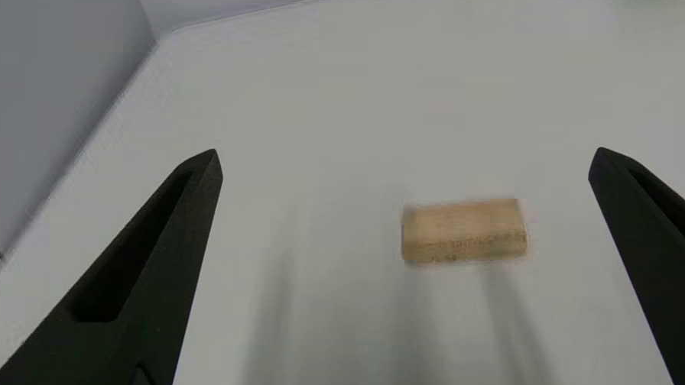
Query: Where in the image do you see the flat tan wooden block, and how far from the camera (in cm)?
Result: column 463, row 230, 24.3 centimeters
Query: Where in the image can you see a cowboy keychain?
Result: No cowboy keychain in view, so I can't say.
